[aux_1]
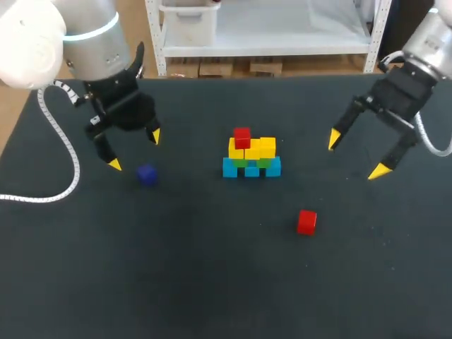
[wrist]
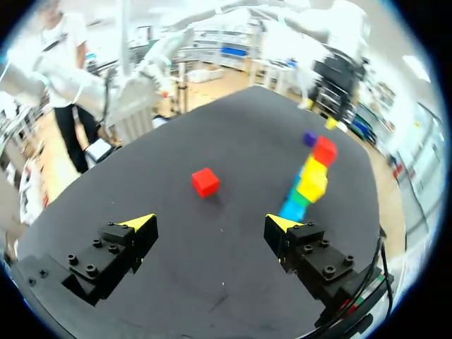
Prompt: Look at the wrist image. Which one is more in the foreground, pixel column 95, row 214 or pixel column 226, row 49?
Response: pixel column 95, row 214

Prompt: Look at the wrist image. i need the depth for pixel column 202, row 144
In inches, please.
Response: 13 inches

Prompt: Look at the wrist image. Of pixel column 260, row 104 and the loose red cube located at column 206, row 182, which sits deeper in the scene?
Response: pixel column 260, row 104

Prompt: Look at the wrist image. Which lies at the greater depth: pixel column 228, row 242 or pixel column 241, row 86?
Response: pixel column 241, row 86

